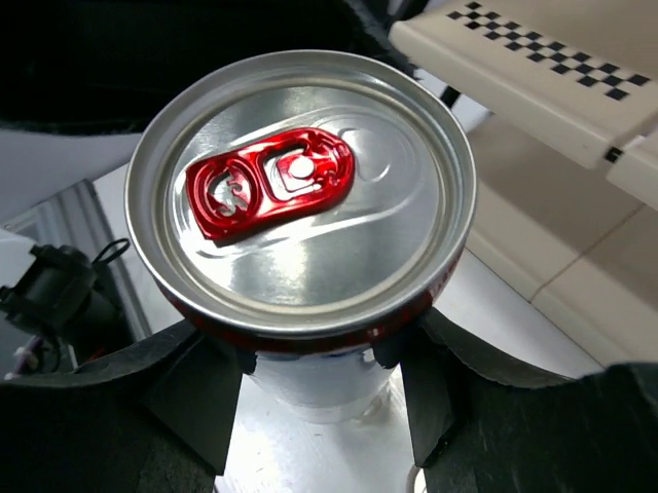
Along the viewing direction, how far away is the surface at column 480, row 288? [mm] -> 473mm.
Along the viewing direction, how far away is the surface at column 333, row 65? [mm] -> 80mm.
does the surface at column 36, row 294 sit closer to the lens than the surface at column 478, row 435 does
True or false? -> False.
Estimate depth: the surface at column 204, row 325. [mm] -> 70mm.
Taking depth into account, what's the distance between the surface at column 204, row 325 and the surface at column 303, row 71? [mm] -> 52mm.
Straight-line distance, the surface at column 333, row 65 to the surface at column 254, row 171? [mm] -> 27mm.
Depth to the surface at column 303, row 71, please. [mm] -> 80mm.
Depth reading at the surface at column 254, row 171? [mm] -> 73mm.
